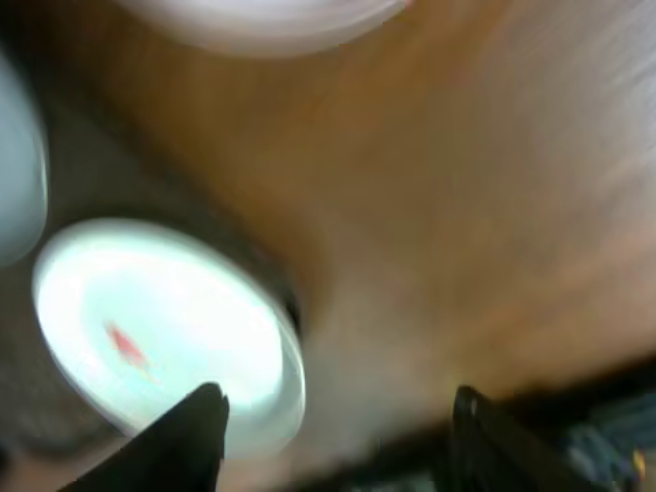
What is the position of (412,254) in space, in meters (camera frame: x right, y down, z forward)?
(0.047, 0.005, 0.248)

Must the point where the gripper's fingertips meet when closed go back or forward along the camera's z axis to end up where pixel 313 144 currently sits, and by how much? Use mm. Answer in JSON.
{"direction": "forward", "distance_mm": 125}

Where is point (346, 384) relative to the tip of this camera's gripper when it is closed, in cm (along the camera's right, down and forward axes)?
(1.2, 6.7, 22.8)

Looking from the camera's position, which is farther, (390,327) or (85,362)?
(85,362)

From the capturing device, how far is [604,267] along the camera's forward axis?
0.23 m

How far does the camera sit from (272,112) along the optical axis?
21.5cm

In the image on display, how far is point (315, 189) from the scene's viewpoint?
235 mm

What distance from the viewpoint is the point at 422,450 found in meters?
0.35

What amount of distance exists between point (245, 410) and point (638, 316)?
0.902 feet

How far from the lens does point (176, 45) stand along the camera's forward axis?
0.672 feet

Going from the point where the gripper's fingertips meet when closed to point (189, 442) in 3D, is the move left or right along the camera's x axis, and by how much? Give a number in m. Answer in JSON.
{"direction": "left", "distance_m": 0.025}

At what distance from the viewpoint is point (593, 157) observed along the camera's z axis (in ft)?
0.66

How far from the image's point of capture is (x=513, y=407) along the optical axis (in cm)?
30.7

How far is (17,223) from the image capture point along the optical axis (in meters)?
0.28

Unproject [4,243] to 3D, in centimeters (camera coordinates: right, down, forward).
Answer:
(-20.9, -0.1, 28.8)

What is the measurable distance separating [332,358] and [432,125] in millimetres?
177

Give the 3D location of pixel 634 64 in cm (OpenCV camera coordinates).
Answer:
(12.4, -7.3, 17.5)

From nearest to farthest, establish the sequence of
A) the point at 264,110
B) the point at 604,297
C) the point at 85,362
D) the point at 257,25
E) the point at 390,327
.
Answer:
the point at 257,25, the point at 264,110, the point at 604,297, the point at 390,327, the point at 85,362

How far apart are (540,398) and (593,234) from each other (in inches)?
5.25

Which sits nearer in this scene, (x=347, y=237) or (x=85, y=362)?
(x=347, y=237)

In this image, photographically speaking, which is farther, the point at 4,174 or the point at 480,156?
the point at 4,174

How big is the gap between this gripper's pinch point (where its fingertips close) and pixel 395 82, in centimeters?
15.0

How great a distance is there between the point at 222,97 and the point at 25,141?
4.75 inches

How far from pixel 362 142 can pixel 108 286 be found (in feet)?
0.66

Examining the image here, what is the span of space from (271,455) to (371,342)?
7.07 inches

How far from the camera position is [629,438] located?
0.912 feet

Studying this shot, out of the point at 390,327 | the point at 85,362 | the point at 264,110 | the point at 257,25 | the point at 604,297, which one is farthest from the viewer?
the point at 85,362
